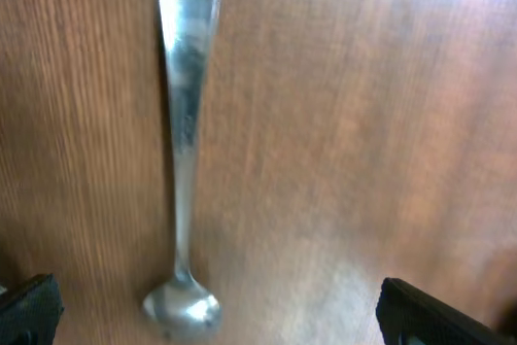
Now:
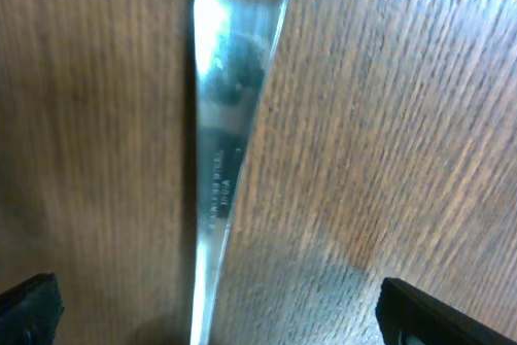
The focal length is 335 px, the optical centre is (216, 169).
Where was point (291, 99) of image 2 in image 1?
[228, 59]
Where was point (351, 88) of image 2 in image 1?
[265, 49]
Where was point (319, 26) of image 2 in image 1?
[240, 10]
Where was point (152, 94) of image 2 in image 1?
[137, 61]
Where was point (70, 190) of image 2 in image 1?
[84, 134]
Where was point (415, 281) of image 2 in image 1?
[327, 182]
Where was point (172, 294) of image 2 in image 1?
[161, 208]
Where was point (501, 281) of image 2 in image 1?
[381, 176]
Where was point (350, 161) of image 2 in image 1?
[271, 98]
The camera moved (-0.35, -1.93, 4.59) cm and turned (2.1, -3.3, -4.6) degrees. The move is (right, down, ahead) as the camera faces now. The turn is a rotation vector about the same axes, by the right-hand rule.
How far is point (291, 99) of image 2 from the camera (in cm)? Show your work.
Match in image 1: (228, 59)
Lens distortion: small
Without the rotation = (228, 59) rotated by (-2.1, 3.3, 4.6) degrees = (255, 74)
Disparity in x = 255 - 291 = -36 px
Pixels from centre = 255 - 216 = 39 px
Depth = (focal length * move right - pixels from centre * move ahead) / disparity = (335 * (-0.35) - 39 * 4.59) / (-36) = (-117.25 - 179.01) / (-36) = -296.26 / (-36) = 8.2 cm
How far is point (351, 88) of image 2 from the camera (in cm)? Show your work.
Match in image 1: (265, 49)
Lens distortion: small
Without the rotation = (265, 49) rotated by (-2.1, 3.3, 4.6) degrees = (293, 67)
Disparity in x = 293 - 351 = -58 px
Pixels from centre = 293 - 216 = 77 px
Depth = (focal length * move right - pixels from centre * move ahead) / disparity = (335 * (-0.35) - 77 * 4.59) / (-58) = (-117.25 - 353.43) / (-58) = -470.68 / (-58) = 8.1 cm
